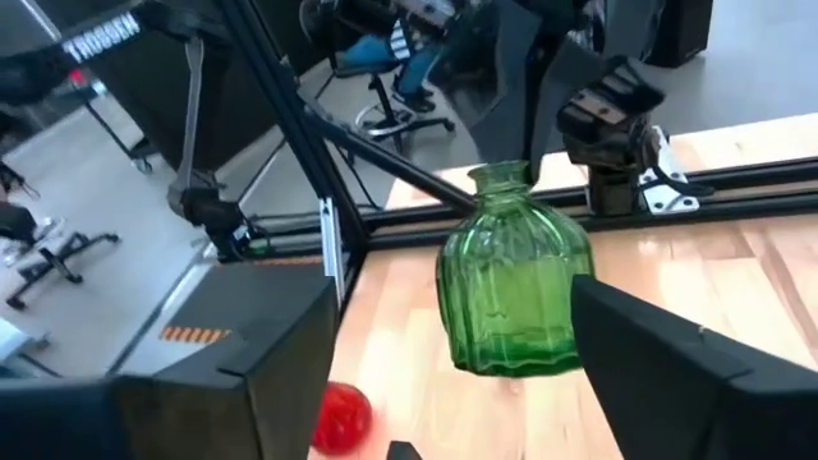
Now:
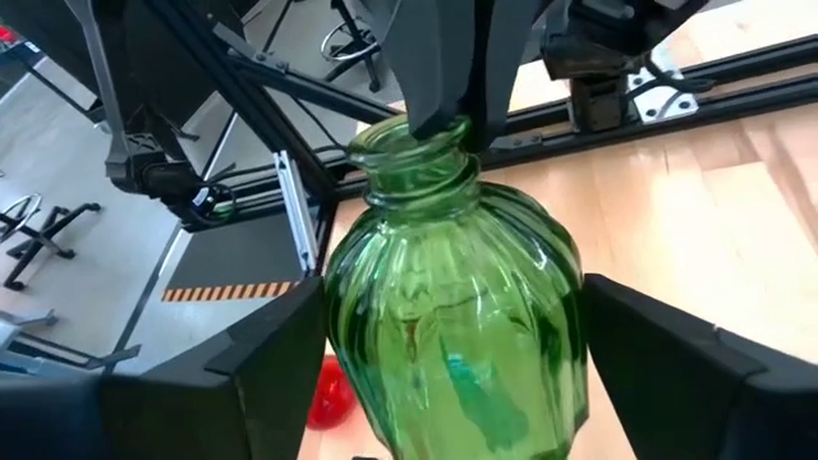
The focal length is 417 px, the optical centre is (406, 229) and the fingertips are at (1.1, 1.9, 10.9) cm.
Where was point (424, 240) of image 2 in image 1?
[500, 221]
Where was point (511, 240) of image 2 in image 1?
[548, 226]
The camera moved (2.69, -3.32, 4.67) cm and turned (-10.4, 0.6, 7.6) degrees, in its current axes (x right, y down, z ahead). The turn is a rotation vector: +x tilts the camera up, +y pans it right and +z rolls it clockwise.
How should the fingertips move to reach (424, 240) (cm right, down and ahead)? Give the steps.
Same point in image 1: (500, 221)
Lens distortion: small
Corrected for the turn = (500, 221) rotated by (10.4, -0.6, -7.6) degrees = (491, 132)
Parallax in y = 132 − 240 = -108 px
Pixels from centre = 132 − 229 = -97 px
Depth = (focal length × move down − pixels from centre × move ahead) ÷ parallax = (417 × (-3.32) − (-97) × 4.67) ÷ (-108) = (-1384.44 − (-452.99)) ÷ (-108) = -931.45 ÷ (-108) = 8.6 cm
Right of the camera = (x − centre x) × depth ÷ focal length = (424 − 406) × 8.6 ÷ 417 = 0.4 cm
Down from the camera = (y − centre y) × depth ÷ focal length = (240 − 229) × 8.6 ÷ 417 = 0.2 cm
Offset = (right, down, depth) − fingertips = (0.4, 0.2, 8.6) − (1.1, 1.9, 10.9) = (-0.7, -1.7, -2.3) cm
Is that point where the fingertips would close? no
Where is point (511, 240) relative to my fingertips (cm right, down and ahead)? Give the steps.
Same point in image 1: (548, 226)
Lens distortion: small
Corrected for the turn = (548, 226) rotated by (10.4, -0.6, -7.6) degrees = (539, 131)
Parallax in y = 131 − 240 = -109 px
Pixels from centre = 131 − 229 = -98 px
Depth = (focal length × move down − pixels from centre × move ahead) ÷ parallax = (417 × (-3.32) − (-98) × 4.67) ÷ (-109) = (-1384.44 − (-457.66)) ÷ (-109) = -926.78 ÷ (-109) = 8.5 cm
Right of the camera = (x − centre x) × depth ÷ focal length = (511 − 406) × 8.5 ÷ 417 = 2.1 cm
Down from the camera = (y − centre y) × depth ÷ focal length = (240 − 229) × 8.5 ÷ 417 = 0.2 cm
Offset = (right, down, depth) − fingertips = (2.1, 0.2, 8.5) − (1.1, 1.9, 10.9) = (1.0, -1.7, -2.4) cm
Is that point where the fingertips would close? no
